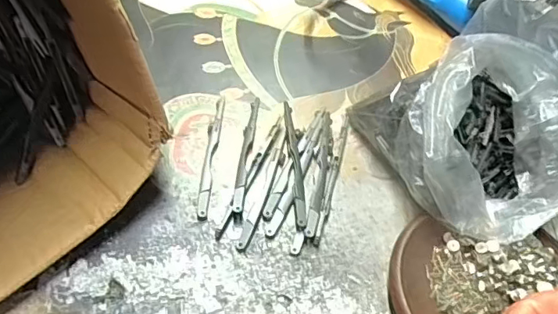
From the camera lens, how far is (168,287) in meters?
0.301

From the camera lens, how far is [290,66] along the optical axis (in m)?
0.408

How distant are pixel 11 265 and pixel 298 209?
0.170m

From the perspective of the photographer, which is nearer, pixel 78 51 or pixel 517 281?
pixel 517 281

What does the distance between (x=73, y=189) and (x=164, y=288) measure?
0.277ft

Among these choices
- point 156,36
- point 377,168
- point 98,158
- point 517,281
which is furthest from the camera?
point 156,36

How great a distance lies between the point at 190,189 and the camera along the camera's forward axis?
339 mm

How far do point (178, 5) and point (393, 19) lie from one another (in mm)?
188

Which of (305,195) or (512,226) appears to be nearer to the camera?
(512,226)

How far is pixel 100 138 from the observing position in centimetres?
33.1

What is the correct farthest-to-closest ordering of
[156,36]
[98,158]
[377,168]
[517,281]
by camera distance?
[156,36] → [377,168] → [98,158] → [517,281]

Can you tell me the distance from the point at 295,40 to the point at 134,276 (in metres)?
0.231

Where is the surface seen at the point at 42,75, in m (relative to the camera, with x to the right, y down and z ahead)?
(-0.151, -0.052, 0.323)

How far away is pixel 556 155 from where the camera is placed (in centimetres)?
30.7

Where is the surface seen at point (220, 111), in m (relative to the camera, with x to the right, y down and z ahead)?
(-0.043, -0.034, 0.376)

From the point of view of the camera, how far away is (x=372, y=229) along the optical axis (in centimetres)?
33.0

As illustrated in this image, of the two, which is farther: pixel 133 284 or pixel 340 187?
pixel 340 187

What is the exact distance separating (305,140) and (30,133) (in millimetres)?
183

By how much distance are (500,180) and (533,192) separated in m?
0.022

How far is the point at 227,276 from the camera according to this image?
30.7 centimetres

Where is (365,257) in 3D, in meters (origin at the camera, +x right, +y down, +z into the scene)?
(0.054, 0.063, 0.318)

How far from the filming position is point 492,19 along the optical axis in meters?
0.345

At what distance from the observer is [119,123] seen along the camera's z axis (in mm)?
327
